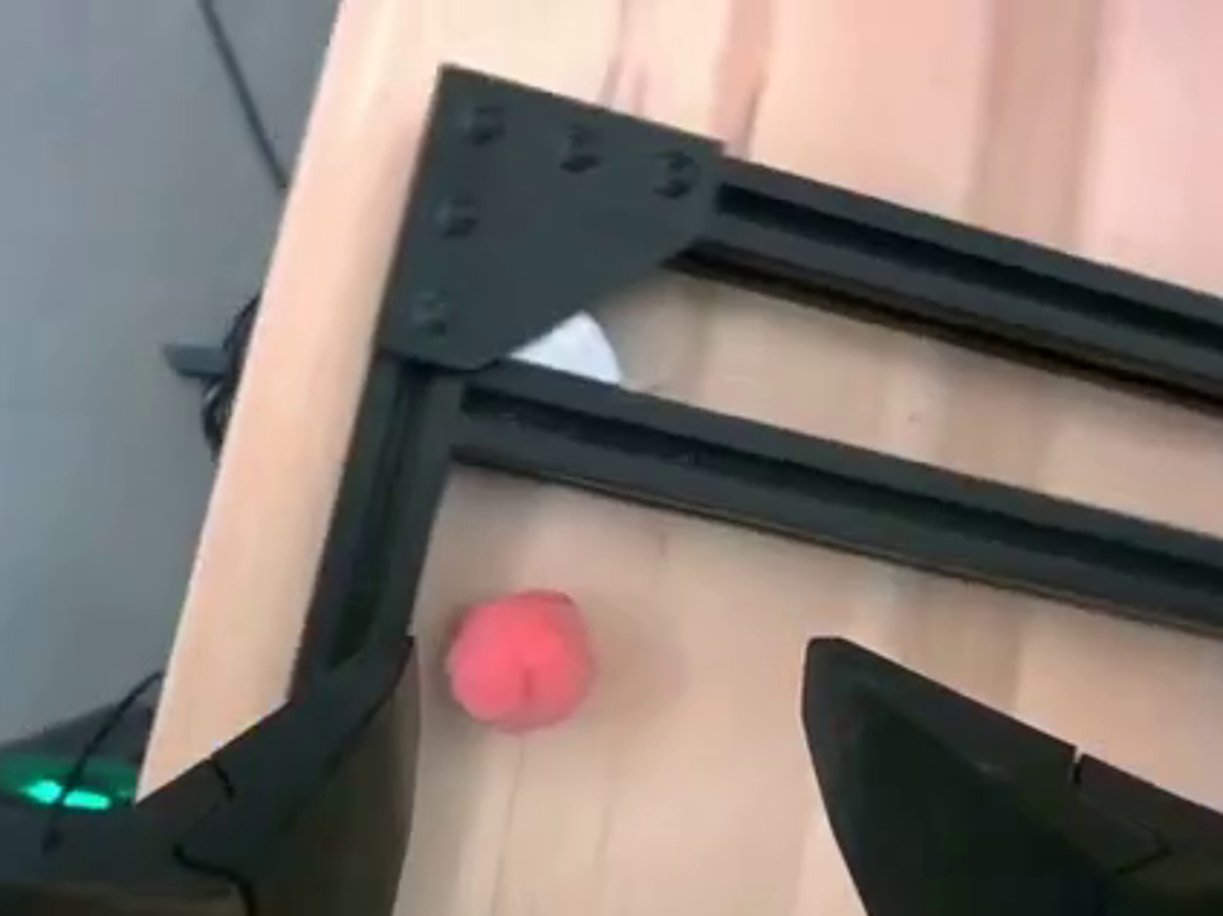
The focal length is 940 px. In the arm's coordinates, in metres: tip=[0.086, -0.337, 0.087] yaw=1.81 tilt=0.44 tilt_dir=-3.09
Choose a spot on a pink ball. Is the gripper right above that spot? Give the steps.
Pink ball: pixel (516, 648)
Spot straight below the gripper: (563, 644)
Gap right in the picture: about -0.009 m
Gap up in the picture: about -0.001 m
Picture right, in the arm's axes = (cos(yaw), sin(yaw)) = (cos(1.81), sin(1.81)) = (-0.237, 0.972)
Picture up, in the arm's axes = (-sin(yaw), cos(yaw)) = (-0.972, -0.237)
Move = gap right * picture right + gap up * picture up = -0.009 * (-0.237, 0.972) + (-0.001) * (-0.972, -0.237) = (0.003, -0.009) m
New position = tip + move = (0.086, -0.337) + (0.003, -0.009) = (0.089, -0.346) m
Length of the move = sqrt(0.003^2 + (-0.009)^2) = 0.009 m
Lined up (within 0.02 m)? 0.009 < 0.02, so yes
